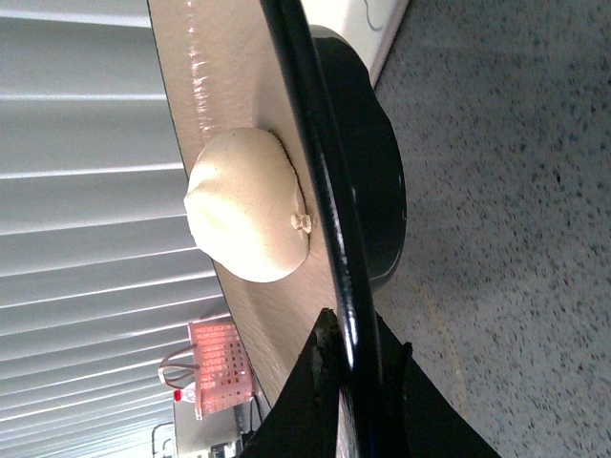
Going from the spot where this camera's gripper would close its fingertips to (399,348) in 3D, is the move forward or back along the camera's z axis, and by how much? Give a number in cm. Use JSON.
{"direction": "back", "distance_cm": 2.0}

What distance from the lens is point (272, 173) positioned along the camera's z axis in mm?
139

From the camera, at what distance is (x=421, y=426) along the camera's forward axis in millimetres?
61

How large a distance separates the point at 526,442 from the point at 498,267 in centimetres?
8.6

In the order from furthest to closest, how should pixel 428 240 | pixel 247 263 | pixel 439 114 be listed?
1. pixel 428 240
2. pixel 439 114
3. pixel 247 263

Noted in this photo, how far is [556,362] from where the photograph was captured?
0.164m

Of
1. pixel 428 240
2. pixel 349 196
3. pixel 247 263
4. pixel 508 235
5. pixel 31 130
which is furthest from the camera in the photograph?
pixel 31 130

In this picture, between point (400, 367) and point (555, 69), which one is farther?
point (555, 69)

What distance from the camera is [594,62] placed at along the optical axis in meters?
0.138

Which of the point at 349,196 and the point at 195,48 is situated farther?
the point at 195,48

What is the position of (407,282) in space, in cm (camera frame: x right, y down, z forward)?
(7.4, 3.6, 27.8)

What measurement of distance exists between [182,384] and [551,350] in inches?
46.67

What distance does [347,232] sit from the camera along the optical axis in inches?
2.43

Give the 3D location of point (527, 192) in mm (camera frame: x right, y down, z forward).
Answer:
(100, -19, 170)

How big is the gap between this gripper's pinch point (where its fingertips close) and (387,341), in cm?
2.1

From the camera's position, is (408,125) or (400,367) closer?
(400,367)

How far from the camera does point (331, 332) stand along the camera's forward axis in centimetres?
8.5

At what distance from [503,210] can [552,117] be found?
0.047 meters

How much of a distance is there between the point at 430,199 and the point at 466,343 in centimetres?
8.9

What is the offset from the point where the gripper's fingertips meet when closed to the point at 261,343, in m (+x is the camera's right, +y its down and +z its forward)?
(-0.034, 0.043, 0.124)

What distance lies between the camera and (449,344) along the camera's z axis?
236mm

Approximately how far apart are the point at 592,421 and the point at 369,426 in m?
0.136

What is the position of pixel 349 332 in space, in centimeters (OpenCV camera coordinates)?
(0.8, 1.7, 6.7)

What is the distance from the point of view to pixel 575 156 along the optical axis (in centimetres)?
14.8

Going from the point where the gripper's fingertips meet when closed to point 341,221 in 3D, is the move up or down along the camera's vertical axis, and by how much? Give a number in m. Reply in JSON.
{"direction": "up", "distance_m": 0.024}

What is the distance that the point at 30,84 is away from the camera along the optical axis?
0.537 meters

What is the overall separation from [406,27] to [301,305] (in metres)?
0.196
